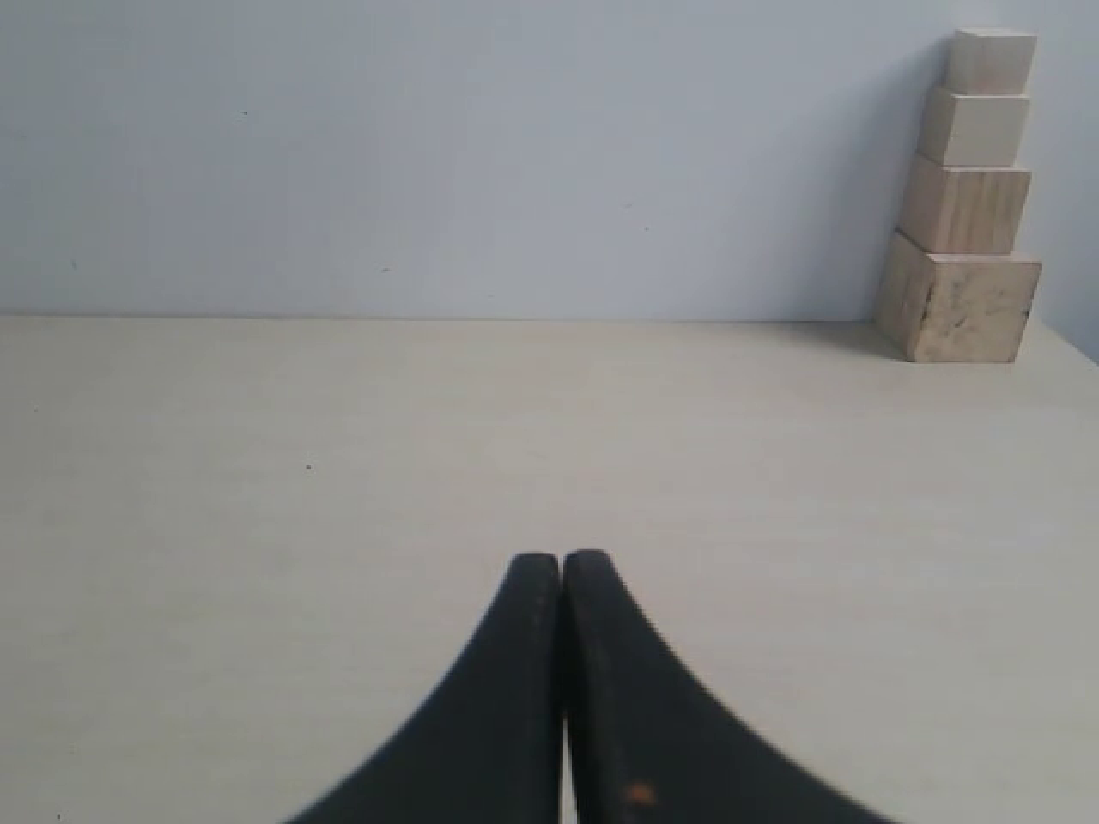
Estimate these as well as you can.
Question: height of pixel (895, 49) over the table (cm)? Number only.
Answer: 21.1

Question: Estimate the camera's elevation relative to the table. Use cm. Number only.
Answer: 28.8

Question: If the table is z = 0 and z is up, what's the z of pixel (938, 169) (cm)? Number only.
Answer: 13.8

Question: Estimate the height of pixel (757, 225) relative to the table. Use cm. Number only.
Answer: 8.3

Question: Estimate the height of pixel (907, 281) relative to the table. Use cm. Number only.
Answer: 5.4

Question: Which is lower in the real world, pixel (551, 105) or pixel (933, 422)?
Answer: pixel (933, 422)

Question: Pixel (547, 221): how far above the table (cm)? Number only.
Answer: 8.5

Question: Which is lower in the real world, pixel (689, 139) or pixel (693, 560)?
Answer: pixel (693, 560)

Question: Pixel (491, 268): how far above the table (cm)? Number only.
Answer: 4.5

